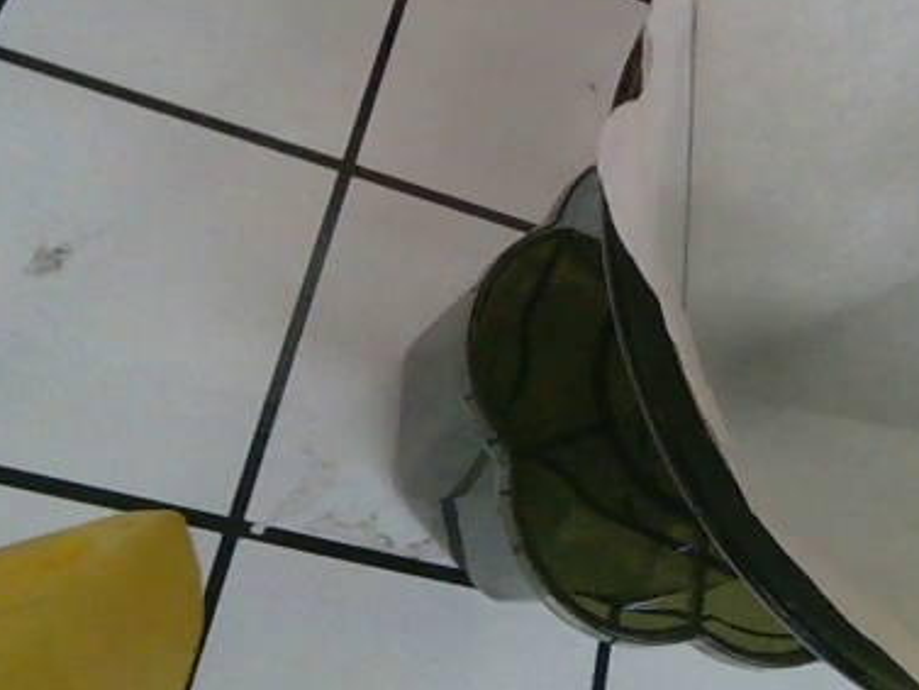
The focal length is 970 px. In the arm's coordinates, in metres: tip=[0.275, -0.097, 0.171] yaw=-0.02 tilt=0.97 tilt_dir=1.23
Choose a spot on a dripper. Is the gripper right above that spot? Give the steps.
Dripper: pixel (661, 408)
Spot straight below the gripper: (318, 617)
Offset right in the picture ≈ 0.002 m
Offset up in the picture ≈ 0.014 m
Picture right, in the arm's axes = (cos(yaw), sin(yaw)) = (cos(-0.02), sin(-0.02)) = (1.000, -0.020)
Picture up, in the arm's axes = (-sin(yaw), cos(yaw)) = (0.020, 1.000)
Move = offset right * picture right + offset up * picture up = 0.002 * (1.000, -0.020) + 0.014 * (0.020, 1.000) = (0.002, 0.014) m
New position = tip + move = (0.275, -0.097) + (0.002, 0.014) = (0.277, -0.083) m
Length of the move = sqrt(0.002^2 + 0.014^2) = 0.014 m
Lined up (within 0.02 m)? 0.014 < 0.02, so yes
